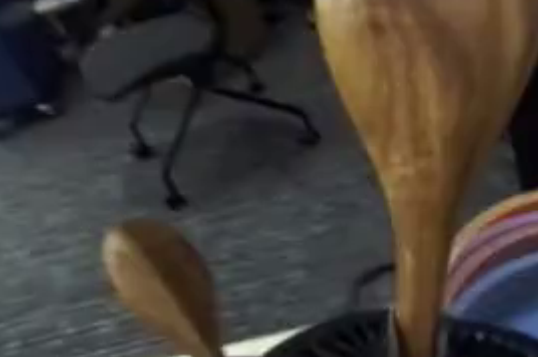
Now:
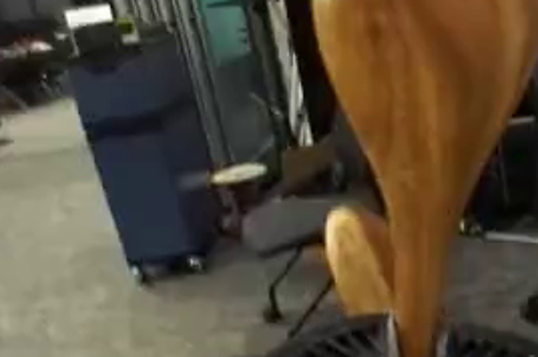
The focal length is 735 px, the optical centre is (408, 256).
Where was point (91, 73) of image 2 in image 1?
out of view
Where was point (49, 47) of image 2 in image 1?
out of view
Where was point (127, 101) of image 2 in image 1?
out of view
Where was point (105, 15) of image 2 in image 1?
out of view
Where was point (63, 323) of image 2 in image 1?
out of view
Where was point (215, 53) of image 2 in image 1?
out of view
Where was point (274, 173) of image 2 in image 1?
out of view
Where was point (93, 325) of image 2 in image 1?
out of view
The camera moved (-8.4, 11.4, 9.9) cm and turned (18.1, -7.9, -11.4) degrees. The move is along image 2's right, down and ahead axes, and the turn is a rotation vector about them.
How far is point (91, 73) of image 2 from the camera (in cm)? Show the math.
In image 1: out of view, so can't triangulate
Depth ~ 296.5 cm
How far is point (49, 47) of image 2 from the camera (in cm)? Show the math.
In image 1: out of view, so can't triangulate
Depth ~ 531.3 cm
